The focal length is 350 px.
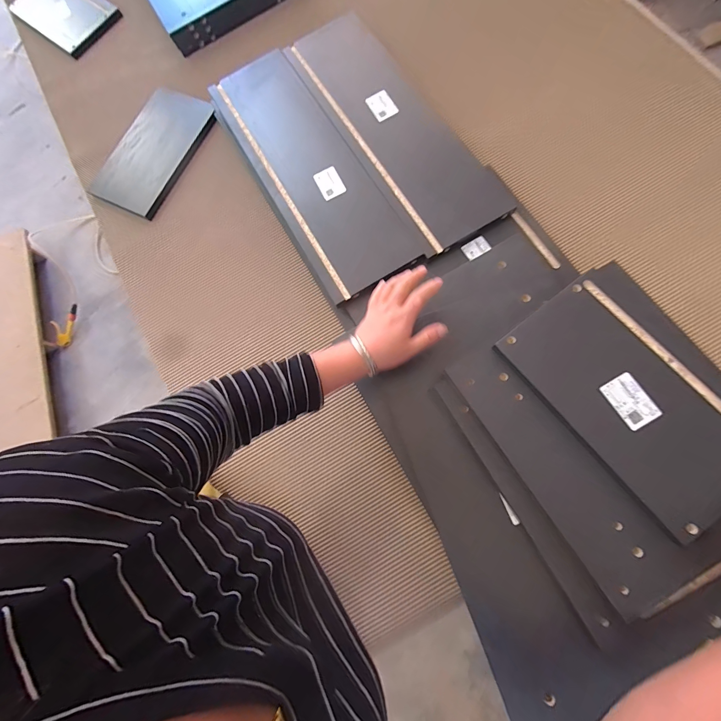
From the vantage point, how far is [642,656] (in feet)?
1.32

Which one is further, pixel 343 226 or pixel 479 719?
pixel 479 719

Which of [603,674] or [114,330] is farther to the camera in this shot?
[114,330]

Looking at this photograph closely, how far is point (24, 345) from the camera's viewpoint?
58.11 inches

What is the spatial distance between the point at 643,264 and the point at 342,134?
0.69m

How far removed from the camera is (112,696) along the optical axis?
0.14 m

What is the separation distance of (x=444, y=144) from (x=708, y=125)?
0.48m

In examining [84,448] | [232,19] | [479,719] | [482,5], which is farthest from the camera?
[479,719]

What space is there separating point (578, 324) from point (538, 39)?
2.178 ft

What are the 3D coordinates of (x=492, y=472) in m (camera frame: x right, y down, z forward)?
(0.177, 0.150, 0.465)

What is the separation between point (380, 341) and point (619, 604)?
0.41 m

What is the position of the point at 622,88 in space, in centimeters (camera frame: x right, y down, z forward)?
(52.7, -54.8, 69.9)

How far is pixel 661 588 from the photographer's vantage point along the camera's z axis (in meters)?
0.39

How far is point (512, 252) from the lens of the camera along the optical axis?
1.840 ft

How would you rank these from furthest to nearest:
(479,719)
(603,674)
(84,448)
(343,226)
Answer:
1. (479,719)
2. (343,226)
3. (603,674)
4. (84,448)

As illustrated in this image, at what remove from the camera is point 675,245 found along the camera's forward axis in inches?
28.16

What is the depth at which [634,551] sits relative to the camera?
40.3cm

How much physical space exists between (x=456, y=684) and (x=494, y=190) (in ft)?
4.95

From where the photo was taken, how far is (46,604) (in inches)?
5.27

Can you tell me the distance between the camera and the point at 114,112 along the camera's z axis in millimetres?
871

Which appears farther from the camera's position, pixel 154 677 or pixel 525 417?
pixel 525 417

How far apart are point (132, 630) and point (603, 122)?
3.424 ft

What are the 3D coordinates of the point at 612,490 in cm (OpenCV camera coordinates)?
(30.1, 15.6, 41.5)
